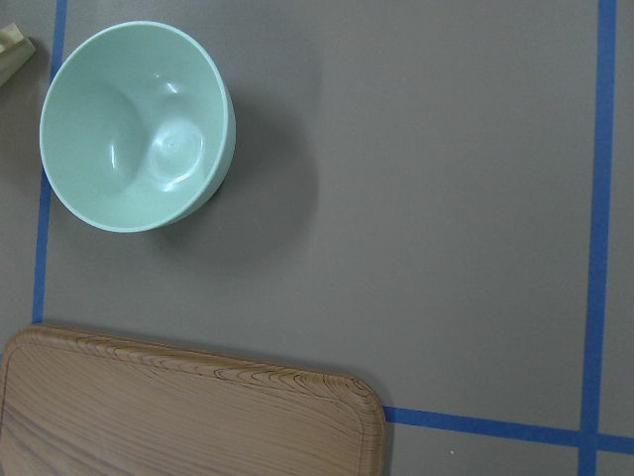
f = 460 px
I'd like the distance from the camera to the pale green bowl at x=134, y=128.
approximately 344 mm
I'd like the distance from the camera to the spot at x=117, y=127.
approximately 340 mm
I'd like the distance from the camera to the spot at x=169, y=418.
approximately 322 mm
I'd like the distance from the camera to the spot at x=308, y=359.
approximately 314 mm
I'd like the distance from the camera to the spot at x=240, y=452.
approximately 309 mm
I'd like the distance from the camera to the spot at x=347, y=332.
approximately 309 mm
